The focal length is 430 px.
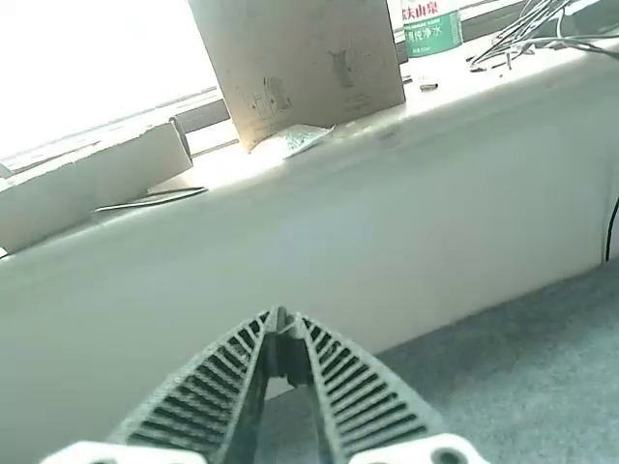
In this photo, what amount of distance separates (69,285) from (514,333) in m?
0.475

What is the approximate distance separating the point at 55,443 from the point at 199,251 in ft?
0.923

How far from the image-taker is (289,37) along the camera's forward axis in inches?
17.52

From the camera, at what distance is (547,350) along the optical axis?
0.460 m

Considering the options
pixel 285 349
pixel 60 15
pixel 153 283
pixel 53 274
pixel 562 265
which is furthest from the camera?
pixel 60 15

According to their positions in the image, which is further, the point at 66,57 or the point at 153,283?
the point at 66,57

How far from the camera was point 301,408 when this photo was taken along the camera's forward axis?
49.9 cm

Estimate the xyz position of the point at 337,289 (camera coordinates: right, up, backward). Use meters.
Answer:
(0.019, -0.065, -0.500)

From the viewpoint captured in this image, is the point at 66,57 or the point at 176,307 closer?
the point at 176,307

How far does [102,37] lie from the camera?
2.750 ft

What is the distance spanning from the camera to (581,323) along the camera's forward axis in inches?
18.87

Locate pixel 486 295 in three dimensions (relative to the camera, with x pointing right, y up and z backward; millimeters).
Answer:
(207, -78, -547)

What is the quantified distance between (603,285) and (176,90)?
82.9 cm

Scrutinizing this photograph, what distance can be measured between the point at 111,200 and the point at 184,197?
0.072 metres

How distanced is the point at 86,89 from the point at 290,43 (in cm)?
61.6

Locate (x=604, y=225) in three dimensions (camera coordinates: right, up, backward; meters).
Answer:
(0.357, 0.009, -0.549)

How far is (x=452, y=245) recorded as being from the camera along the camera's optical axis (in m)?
0.512

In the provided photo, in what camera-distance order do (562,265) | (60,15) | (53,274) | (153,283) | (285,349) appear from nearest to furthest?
1. (285,349)
2. (53,274)
3. (153,283)
4. (562,265)
5. (60,15)

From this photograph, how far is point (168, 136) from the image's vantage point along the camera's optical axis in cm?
42.9

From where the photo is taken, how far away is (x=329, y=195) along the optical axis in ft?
1.498

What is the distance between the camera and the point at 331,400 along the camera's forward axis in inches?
3.50

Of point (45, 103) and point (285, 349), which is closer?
point (285, 349)

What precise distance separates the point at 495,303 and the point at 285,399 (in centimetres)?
28.7
